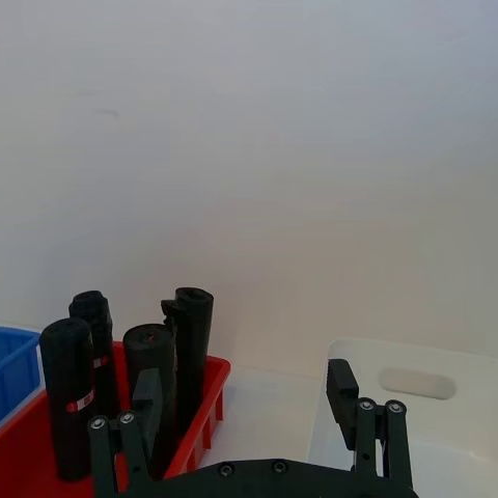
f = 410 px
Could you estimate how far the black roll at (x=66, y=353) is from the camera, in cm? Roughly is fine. 36
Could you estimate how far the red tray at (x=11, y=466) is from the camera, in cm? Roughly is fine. 38
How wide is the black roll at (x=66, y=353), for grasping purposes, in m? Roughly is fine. 0.04
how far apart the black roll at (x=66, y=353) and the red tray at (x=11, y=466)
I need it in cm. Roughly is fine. 13
